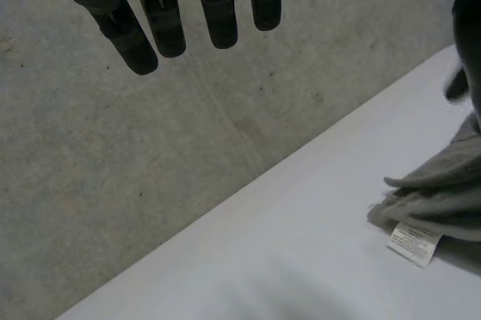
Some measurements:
* **estimated width of the white label at x=414, y=241 (metres):** 0.038
* **camera range to the white label at x=414, y=241 (metres):** 0.274
